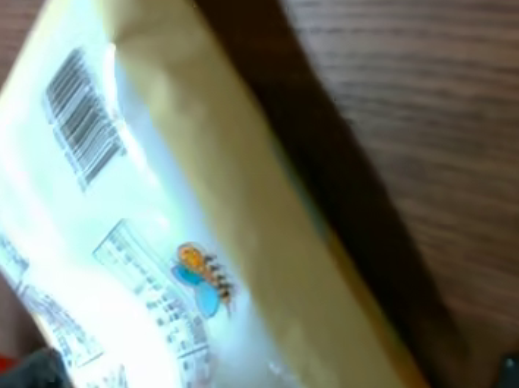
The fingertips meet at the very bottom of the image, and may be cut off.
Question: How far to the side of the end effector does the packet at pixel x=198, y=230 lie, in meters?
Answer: left 0.016 m

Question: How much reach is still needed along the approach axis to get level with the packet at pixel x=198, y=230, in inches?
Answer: 0.3 in

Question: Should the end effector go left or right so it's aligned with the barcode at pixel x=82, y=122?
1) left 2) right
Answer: 1)

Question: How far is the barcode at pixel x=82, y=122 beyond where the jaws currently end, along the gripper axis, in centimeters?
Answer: 2.5 cm

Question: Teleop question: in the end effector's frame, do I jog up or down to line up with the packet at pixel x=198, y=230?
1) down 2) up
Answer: 2)

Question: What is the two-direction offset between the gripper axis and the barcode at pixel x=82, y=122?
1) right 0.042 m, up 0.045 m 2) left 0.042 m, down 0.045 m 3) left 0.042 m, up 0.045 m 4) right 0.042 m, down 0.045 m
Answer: 3)

